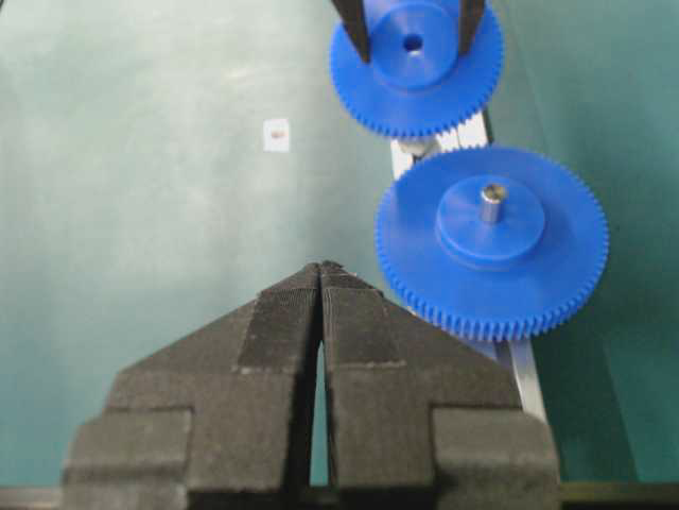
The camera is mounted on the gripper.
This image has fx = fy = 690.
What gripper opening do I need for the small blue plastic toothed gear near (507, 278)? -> Approx. 11.9 cm
